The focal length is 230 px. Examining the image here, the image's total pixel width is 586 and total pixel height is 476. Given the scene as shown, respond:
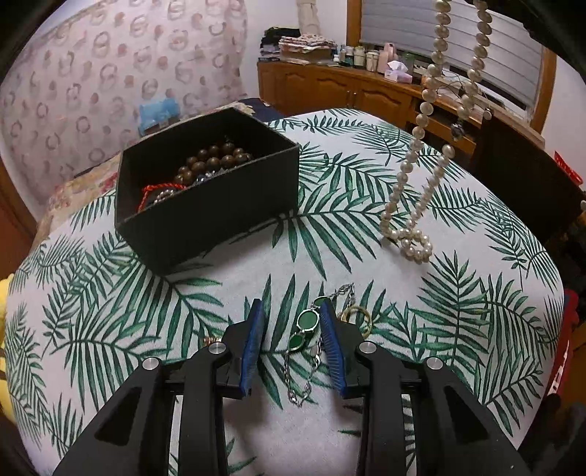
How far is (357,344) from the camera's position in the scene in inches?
3.23

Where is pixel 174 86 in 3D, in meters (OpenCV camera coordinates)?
(-0.980, -1.353, 1.311)

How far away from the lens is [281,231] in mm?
170

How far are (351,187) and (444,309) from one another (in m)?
0.136

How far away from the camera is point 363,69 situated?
1150 millimetres

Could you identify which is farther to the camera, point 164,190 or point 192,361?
point 164,190

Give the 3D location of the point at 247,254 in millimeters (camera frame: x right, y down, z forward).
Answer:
(-32, 4, 157)

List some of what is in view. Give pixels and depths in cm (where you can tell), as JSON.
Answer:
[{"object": "pearl necklace", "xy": [404, 166]}, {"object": "leaf-print table", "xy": [110, 330], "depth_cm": 11.6}, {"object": "black box", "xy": [205, 220], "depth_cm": 13.8}, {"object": "green-stone bracelet", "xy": [305, 327]}]

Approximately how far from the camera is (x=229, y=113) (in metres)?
0.201

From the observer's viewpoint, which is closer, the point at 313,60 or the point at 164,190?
the point at 164,190

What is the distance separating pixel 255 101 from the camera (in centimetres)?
120.8

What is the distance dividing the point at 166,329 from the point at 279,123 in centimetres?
29.9

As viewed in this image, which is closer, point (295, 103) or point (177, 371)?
point (177, 371)

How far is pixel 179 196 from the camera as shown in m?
0.113

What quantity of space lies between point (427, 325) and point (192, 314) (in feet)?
0.502

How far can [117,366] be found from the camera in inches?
4.01

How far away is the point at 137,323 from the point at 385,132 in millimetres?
376

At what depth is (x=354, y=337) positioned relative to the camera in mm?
87
